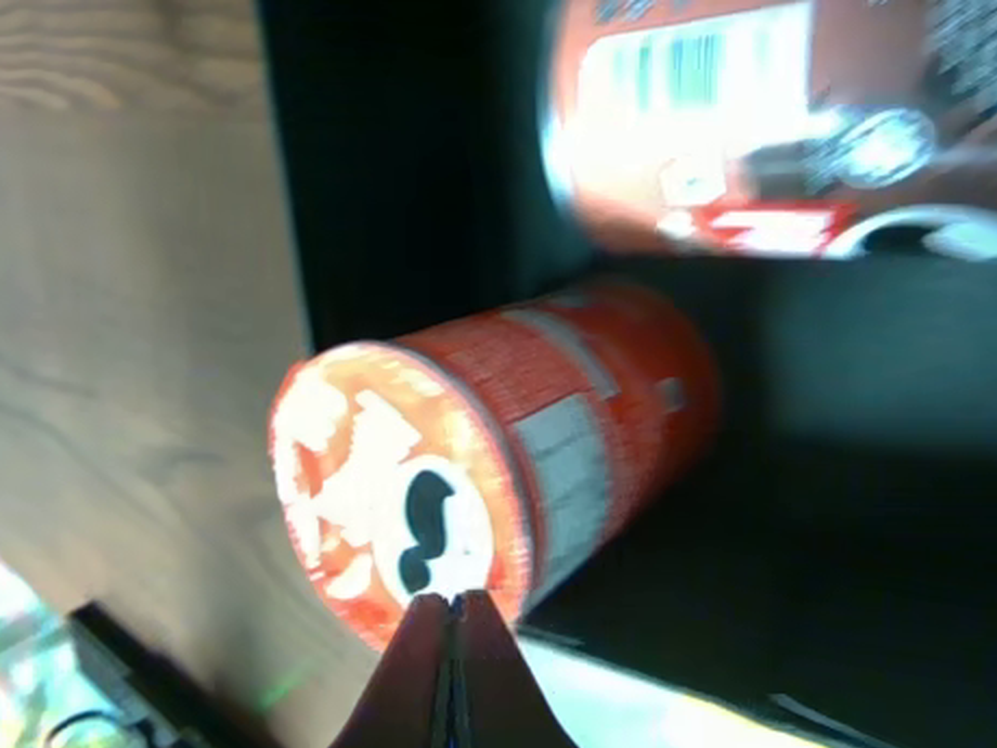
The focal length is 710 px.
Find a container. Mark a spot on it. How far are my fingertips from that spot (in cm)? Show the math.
Where the fingertips would meet: at (440, 644), depth ≈ 9.5 cm
Container: at (480, 436), depth ≈ 12.9 cm
Ahead = object depth − fingertip depth = 12.9 − 9.5 = 3.4 cm
Right of the fingertips ≈ 0.7 cm
Down from the fingertips ≈ -2.6 cm
Straight-line distance = √(ahead² + right² + down²) = √(3.4² + 0.7² + (-2.6)²) = 4.3 cm
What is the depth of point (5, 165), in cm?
47.5
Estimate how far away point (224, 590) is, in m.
0.424
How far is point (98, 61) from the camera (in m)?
0.364
